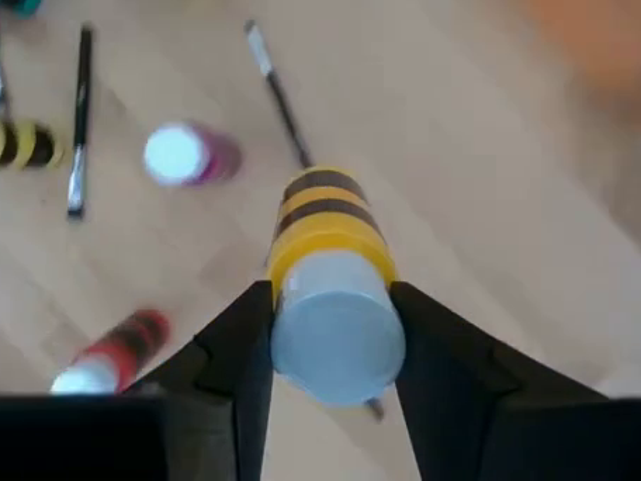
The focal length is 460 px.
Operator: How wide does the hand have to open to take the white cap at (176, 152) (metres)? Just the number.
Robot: 0.030
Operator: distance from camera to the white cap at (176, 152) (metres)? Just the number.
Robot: 0.216
